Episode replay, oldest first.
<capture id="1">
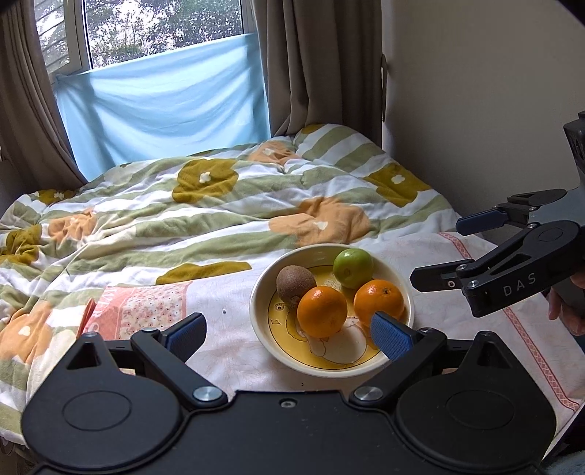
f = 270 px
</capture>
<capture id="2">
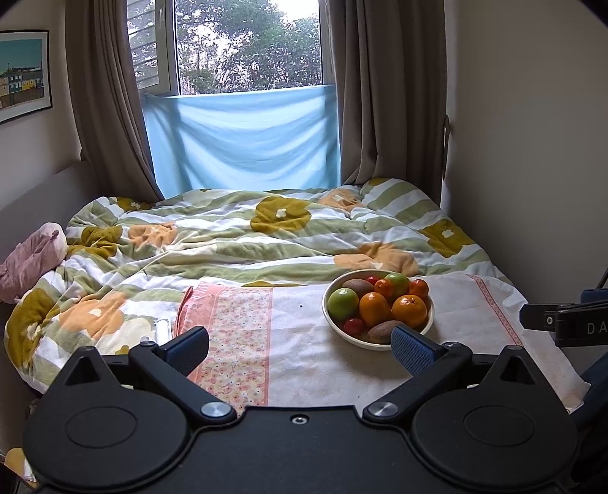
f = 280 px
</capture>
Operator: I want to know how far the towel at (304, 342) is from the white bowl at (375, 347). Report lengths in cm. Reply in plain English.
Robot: In the real scene, the towel at (304, 342) and the white bowl at (375, 347) are separated by 12.3cm, point to point.
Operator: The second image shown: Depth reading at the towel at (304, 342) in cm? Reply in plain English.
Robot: As far as I can tell, the towel at (304, 342) is 46.7cm from the camera.
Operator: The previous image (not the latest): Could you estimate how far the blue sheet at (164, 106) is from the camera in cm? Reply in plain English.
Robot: The estimated depth of the blue sheet at (164, 106) from the camera is 121.5cm.
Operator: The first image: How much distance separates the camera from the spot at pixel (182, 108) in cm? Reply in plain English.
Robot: The z-distance from the camera to the spot at pixel (182, 108) is 125.3cm.
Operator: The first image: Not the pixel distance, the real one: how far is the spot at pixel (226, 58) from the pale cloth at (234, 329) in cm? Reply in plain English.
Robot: Straight-line distance, the spot at pixel (226, 58) to the pale cloth at (234, 329): 140.0cm.
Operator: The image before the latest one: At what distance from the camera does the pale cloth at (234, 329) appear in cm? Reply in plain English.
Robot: The image puts the pale cloth at (234, 329) at a depth of 34.2cm.
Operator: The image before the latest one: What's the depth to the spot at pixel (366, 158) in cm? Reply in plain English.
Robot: As far as I can tell, the spot at pixel (366, 158) is 103.2cm from the camera.
